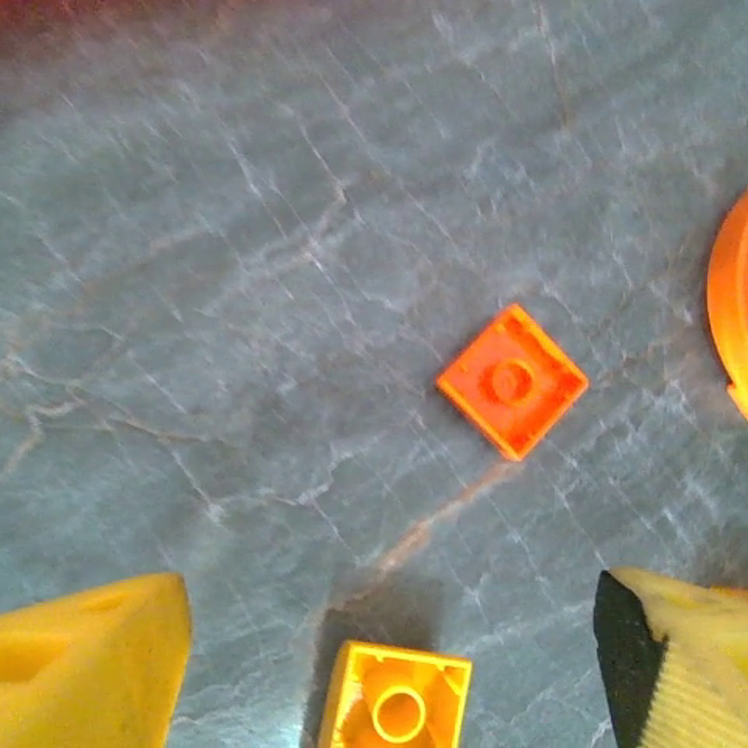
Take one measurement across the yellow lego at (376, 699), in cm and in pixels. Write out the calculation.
Real span ≈ 3.4 cm
Edges: (329, 692), (463, 714)
Apparent span = sqrt((463 - 329)^2 + (714 - 692)^2) = 136 px
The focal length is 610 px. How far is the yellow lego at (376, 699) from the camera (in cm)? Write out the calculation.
Distance = focal length * real span / apparent span = 610 * 3.4 / 136 = 15.2 cm
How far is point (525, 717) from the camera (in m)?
0.179
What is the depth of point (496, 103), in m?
0.193
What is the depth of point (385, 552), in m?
0.176
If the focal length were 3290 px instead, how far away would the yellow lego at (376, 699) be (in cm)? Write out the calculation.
Distance = focal length * real span / apparent span = 3290 * 3.4 / 136 = 82.2 cm
